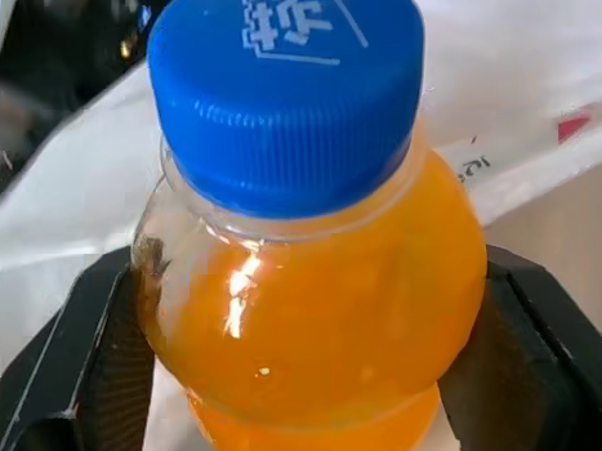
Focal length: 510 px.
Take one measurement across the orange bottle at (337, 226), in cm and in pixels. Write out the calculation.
Real size: about 5.0 cm
Endpoints: (140, 282), (462, 191)
Size in the image = sqrt((462 - 140)^2 + (282 - 191)^2) = 335 px
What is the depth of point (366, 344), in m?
0.07
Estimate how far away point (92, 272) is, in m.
0.08
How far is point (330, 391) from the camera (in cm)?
6.8
